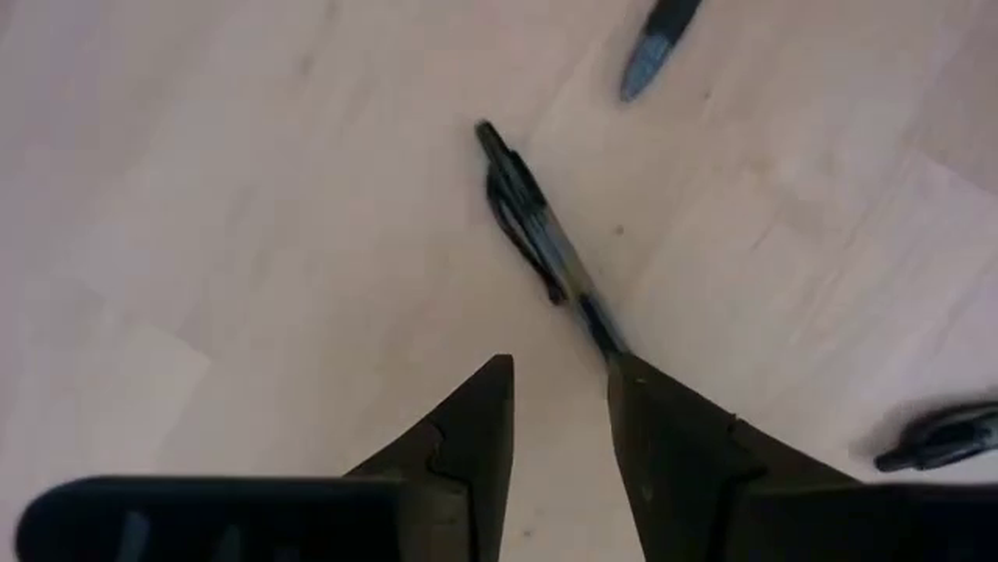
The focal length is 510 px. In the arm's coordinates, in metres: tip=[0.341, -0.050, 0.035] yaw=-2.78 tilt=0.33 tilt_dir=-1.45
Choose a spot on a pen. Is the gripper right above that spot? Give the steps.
Pen: at (538, 245)
Where the gripper would land: (527, 348)
Offset right in the picture: about 0.002 m
Offset up in the picture: about 0.029 m
Picture right, in the arm's axes = (cos(yaw), sin(yaw)) = (cos(-2.78), sin(-2.78)) = (-0.935, -0.354)
Picture up, in the arm's axes = (-sin(yaw), cos(yaw)) = (0.354, -0.935)
Move = offset right * picture right + offset up * picture up = 0.002 * (-0.935, -0.354) + 0.029 * (0.354, -0.935) = (0.008, -0.028) m
Target = tip + move = (0.341, -0.050) + (0.008, -0.028) = (0.349, -0.078) m
Distance to move = sqrt(0.008^2 + (-0.028)^2) = 0.029 m
Lined up (within 0.02 m)? 0.029 >= 0.02, so no
